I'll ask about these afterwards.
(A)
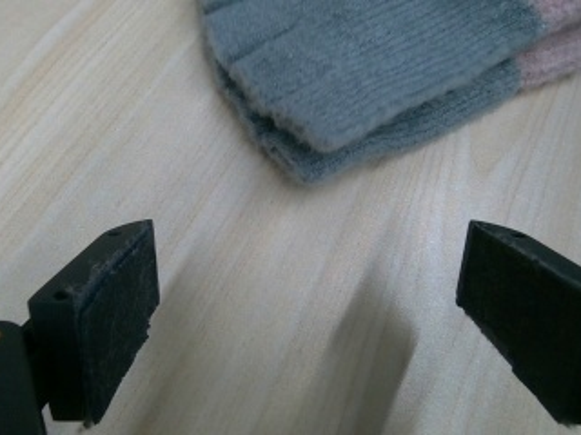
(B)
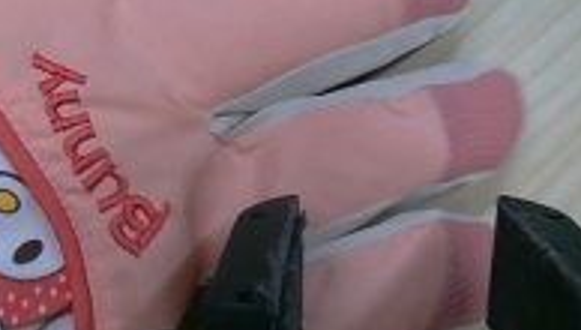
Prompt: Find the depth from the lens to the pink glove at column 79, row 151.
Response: ~10.7 cm

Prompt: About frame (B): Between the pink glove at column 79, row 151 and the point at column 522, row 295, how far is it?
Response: ~7.1 cm

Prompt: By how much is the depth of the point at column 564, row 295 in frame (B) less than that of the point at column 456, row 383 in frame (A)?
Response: 4.0 cm

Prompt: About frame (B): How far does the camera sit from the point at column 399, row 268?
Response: ~11.1 cm

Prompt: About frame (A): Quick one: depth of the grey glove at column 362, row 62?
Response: ~13.2 cm

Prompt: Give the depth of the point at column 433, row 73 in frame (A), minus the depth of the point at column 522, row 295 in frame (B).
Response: 5.0 cm

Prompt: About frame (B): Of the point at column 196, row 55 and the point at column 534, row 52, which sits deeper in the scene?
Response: the point at column 534, row 52

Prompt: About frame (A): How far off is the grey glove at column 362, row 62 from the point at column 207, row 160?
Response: ~6.1 cm

